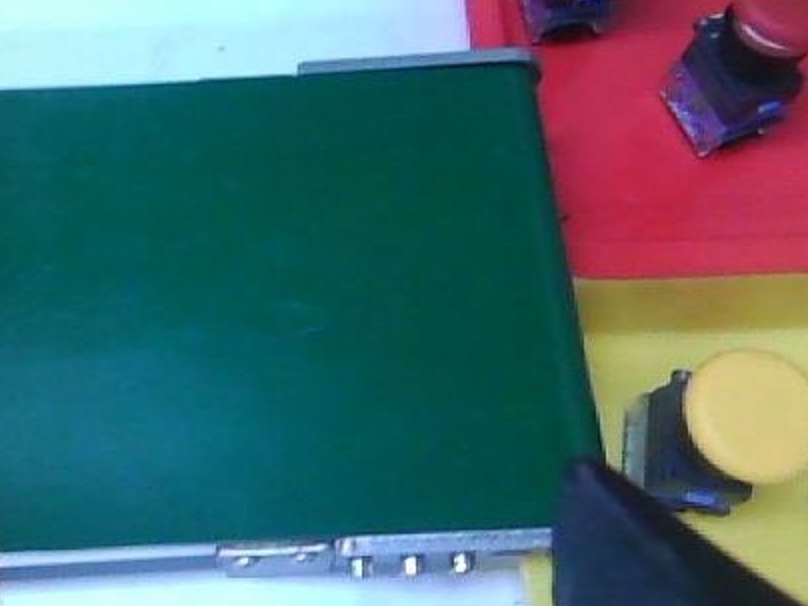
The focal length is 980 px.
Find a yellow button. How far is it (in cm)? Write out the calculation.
Position in the image: (753, 409)
Edges: (756, 351), (756, 483)
Size in pixels = 483 - 351 = 132 px
Physical size ≈ 3.6 cm
Depth = focal length * physical size / size in pixels = 980 * 3.6 / 132 = 26.7 cm
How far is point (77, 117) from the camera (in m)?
0.313
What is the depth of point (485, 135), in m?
0.310
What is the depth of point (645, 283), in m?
0.335
